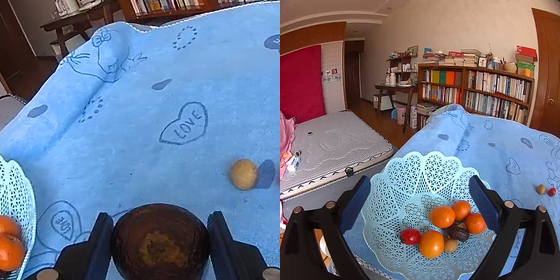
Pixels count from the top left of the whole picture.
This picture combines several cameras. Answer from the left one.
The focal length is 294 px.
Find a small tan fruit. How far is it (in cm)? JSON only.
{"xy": [242, 174], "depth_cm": 25.4}
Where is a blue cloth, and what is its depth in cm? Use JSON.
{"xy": [258, 97], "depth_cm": 35.5}
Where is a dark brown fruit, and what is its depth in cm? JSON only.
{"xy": [160, 249], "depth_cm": 10.5}
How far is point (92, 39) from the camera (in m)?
0.52
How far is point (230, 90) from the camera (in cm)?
38.6
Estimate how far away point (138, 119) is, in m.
0.41
